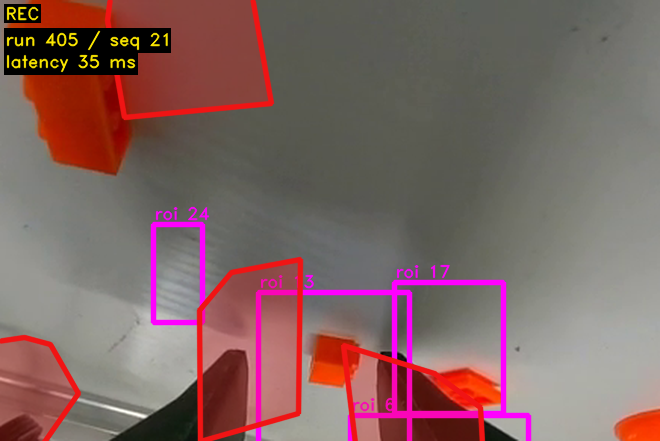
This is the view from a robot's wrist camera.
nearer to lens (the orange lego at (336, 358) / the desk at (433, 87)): the desk
